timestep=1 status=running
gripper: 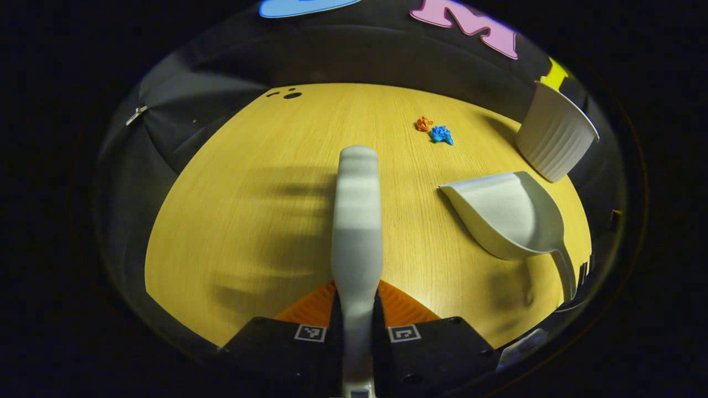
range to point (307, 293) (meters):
0.14
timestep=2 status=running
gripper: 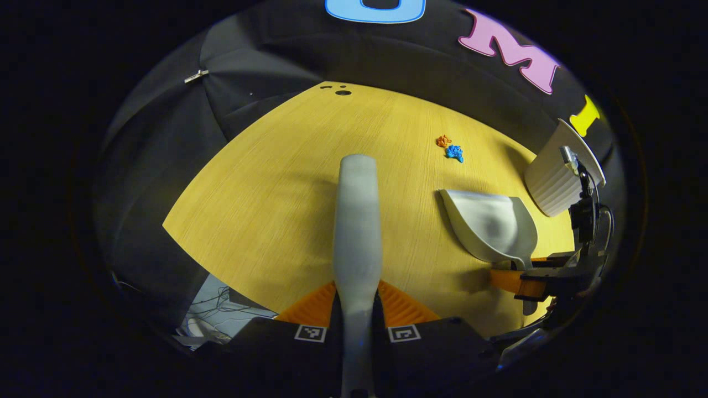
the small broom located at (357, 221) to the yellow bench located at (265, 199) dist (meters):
0.19
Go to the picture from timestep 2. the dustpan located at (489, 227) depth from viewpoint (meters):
0.24
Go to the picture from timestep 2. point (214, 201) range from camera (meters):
0.24
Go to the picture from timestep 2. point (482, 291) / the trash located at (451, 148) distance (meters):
0.33
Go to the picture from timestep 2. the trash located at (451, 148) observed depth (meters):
0.34
